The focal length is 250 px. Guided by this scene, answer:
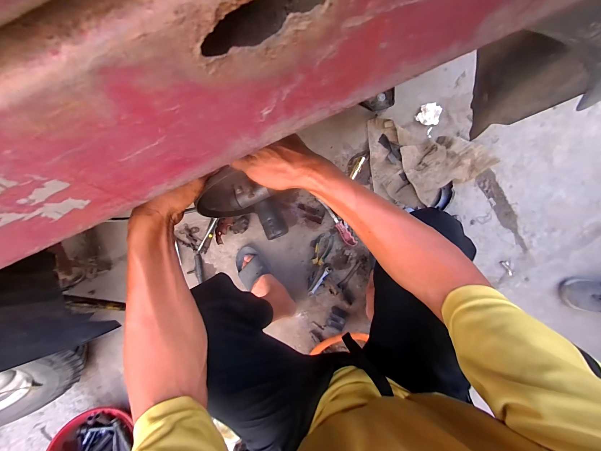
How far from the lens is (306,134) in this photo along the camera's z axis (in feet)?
2.80

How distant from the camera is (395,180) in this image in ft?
2.80

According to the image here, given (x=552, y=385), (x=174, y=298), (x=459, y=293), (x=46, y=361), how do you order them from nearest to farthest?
(x=552, y=385), (x=459, y=293), (x=174, y=298), (x=46, y=361)

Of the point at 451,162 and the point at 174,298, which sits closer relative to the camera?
the point at 174,298

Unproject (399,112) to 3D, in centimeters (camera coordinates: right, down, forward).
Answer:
(34.3, -39.2, 88.1)

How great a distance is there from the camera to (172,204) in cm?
32.3

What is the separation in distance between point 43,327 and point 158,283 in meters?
0.15

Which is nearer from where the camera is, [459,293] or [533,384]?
[533,384]

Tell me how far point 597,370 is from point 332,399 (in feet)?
1.24

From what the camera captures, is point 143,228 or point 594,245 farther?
point 594,245

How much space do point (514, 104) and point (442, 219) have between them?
0.638ft

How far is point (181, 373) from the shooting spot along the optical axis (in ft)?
1.04

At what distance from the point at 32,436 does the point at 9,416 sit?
22.6 centimetres

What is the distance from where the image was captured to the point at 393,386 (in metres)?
0.47

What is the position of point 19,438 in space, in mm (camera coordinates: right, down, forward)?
(-1002, 760, 904)

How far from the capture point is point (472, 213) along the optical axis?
0.87 m

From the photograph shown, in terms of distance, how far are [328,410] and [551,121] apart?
112.5 cm

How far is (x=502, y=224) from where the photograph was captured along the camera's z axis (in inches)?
34.40

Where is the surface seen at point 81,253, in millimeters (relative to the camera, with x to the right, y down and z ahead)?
(-782, 101, 904)

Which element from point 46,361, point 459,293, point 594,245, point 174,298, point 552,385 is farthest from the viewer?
point 594,245

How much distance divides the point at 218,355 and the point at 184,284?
0.18 meters

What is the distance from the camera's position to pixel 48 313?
0.33m

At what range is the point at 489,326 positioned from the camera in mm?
255
